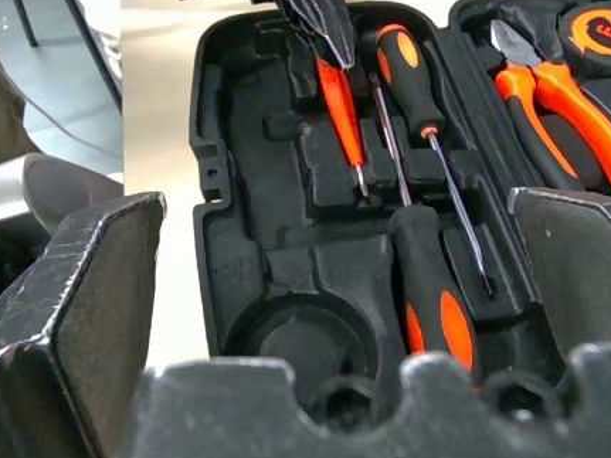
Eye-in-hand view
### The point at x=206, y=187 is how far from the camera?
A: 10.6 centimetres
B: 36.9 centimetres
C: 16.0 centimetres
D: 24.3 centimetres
D

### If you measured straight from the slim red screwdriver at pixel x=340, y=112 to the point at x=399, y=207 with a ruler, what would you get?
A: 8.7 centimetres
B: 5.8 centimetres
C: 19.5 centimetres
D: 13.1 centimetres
B

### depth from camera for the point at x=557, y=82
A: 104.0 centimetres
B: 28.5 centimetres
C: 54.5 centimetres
B

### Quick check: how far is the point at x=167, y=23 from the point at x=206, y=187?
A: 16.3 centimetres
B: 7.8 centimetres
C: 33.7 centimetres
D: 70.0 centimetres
A

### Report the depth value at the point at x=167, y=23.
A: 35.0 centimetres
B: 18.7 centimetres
A

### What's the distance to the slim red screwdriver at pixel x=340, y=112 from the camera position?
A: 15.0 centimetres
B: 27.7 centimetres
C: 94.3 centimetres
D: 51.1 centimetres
B

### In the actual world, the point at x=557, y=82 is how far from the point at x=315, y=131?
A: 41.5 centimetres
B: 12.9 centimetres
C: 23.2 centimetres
B

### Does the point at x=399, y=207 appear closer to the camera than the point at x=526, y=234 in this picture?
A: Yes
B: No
B

